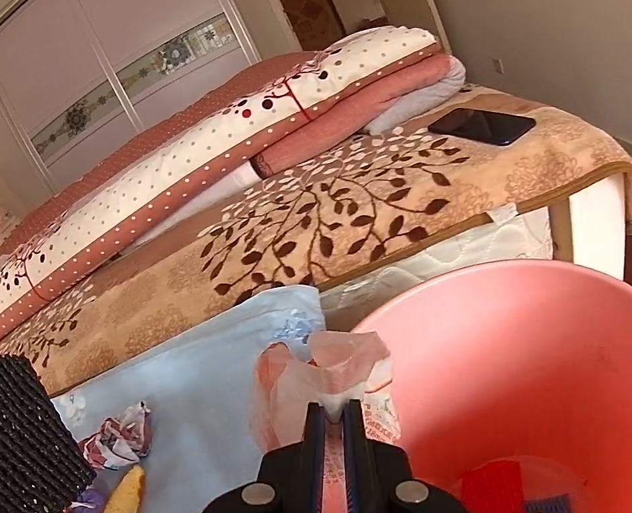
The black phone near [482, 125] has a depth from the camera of 50.0 centimeters.
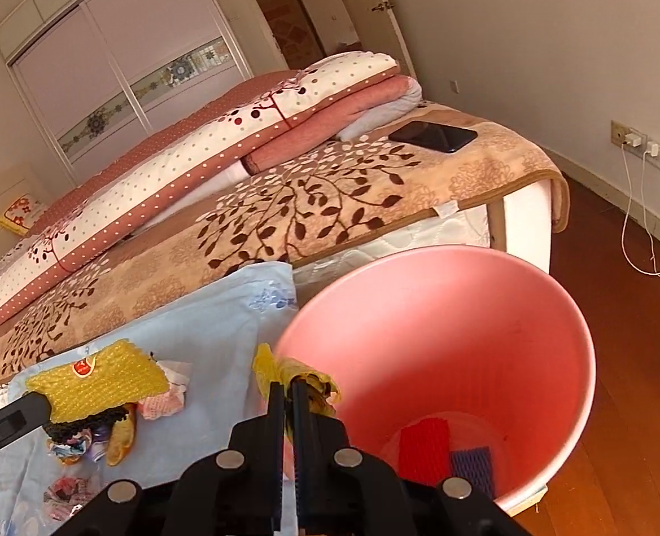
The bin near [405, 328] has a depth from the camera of 32.0 centimeters.
